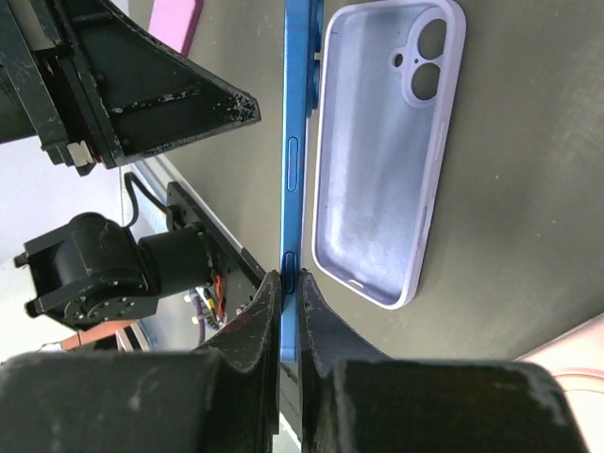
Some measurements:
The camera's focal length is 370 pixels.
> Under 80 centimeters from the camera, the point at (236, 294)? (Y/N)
Y
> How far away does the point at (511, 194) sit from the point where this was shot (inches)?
roughly 6.0 inches
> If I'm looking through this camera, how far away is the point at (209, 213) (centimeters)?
roughly 38.2 centimeters
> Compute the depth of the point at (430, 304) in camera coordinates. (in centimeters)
roughly 19.6 centimeters
